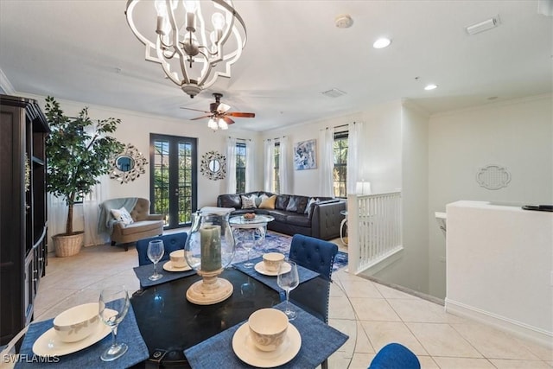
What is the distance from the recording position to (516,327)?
6.44 ft

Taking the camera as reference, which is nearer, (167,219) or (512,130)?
(512,130)

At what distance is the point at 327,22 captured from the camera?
6.88ft

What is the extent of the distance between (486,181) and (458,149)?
775 mm

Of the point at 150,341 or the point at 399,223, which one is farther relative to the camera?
the point at 399,223

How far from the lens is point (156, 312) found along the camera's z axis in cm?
106

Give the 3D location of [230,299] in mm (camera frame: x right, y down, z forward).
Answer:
(-234, 583, 1170)

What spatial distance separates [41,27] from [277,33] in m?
2.23

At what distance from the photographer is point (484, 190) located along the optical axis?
4.41 m

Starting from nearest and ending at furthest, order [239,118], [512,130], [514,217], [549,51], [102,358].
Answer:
[102,358] < [514,217] < [549,51] < [512,130] < [239,118]

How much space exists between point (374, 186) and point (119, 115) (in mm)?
5551

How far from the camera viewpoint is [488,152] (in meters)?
4.35

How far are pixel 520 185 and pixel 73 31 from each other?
6688 mm

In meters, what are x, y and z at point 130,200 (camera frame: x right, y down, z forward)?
(-3.11, 0.35, 4.89)

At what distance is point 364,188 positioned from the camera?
14.8ft

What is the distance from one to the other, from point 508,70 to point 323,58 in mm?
2509

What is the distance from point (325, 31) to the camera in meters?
2.24

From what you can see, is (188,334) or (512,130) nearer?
(188,334)

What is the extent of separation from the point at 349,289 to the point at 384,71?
9.39 ft

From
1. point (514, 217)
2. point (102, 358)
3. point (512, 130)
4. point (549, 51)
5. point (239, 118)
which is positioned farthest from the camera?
point (239, 118)

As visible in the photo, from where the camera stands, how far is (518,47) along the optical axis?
249 cm

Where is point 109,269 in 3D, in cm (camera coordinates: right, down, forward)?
(-246, 125, 339)

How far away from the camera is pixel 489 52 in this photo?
8.54 ft
